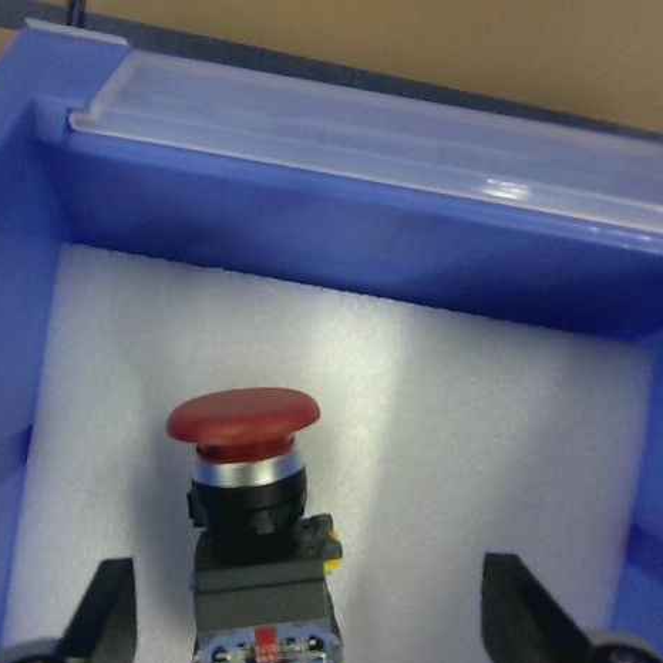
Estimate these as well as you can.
Q: Could you work out how far sideways the hand has to go to line up with the red button at (236, 426), in millimeters?
A: 17 millimetres to the left
Q: From the hand camera, give the red button at (236, 426)'s vertical offset from the gripper centerline. Report lengths in millimeters.
A: 38 millimetres up
